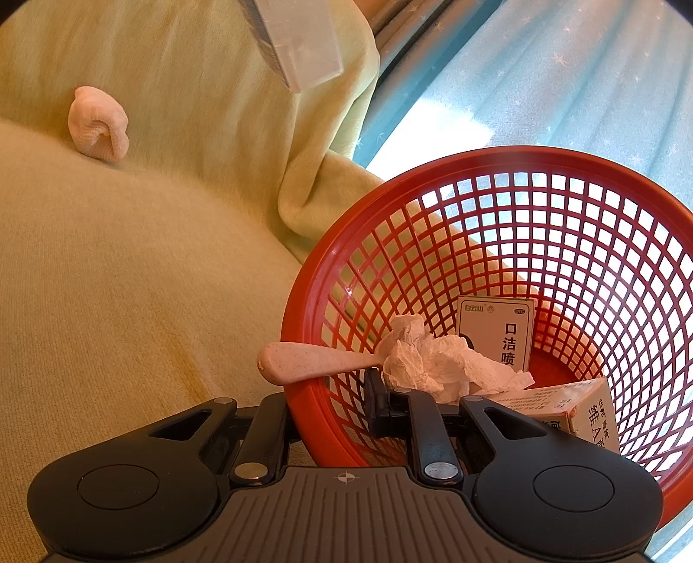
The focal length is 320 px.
- the point at [151, 55] depth from viewpoint (metres): 0.261
- the point at [237, 85] distance from viewpoint (metres): 0.357
- 3D dist the point at [188, 144] to the point at [151, 55] (metres): 0.146
